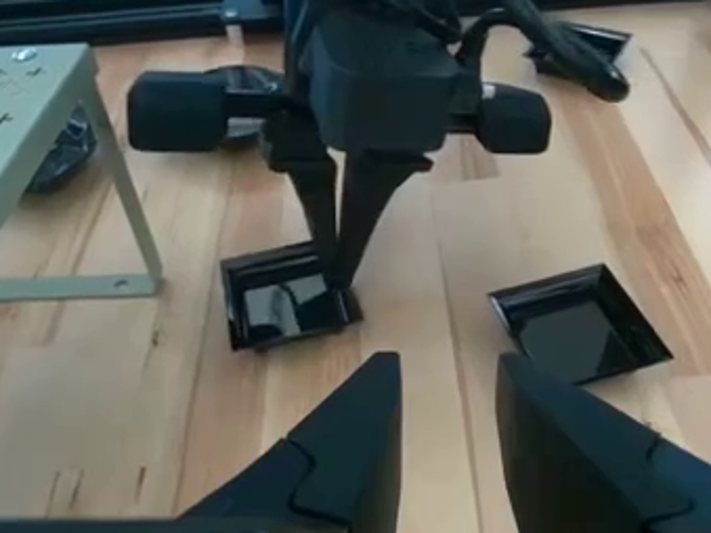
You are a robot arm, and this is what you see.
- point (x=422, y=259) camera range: 14.4 inches
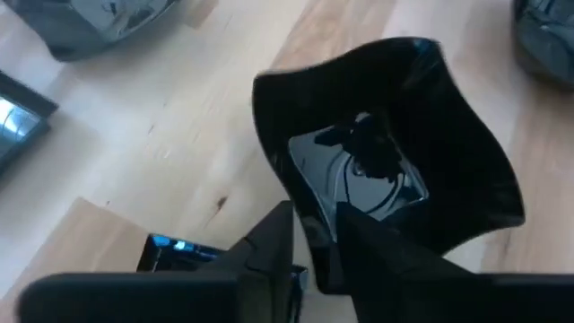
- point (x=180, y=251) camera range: 4.3 inches
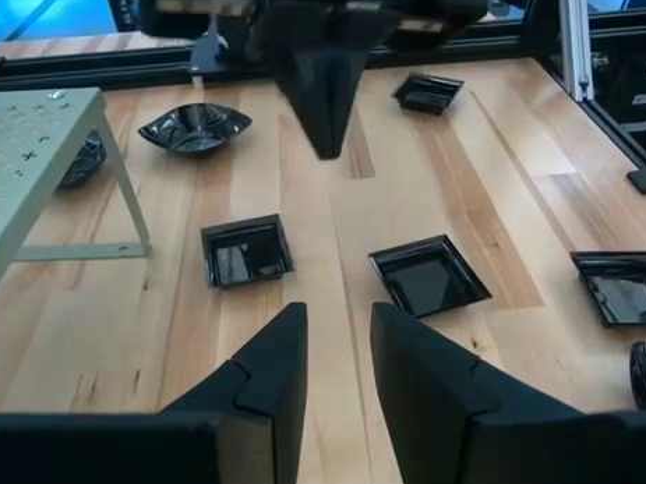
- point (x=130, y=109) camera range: 20.3 inches
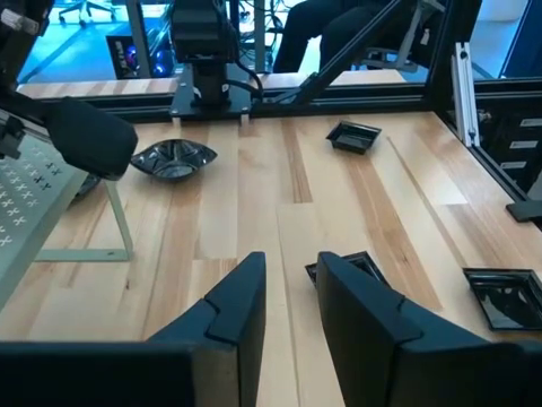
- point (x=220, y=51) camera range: 20.0 inches
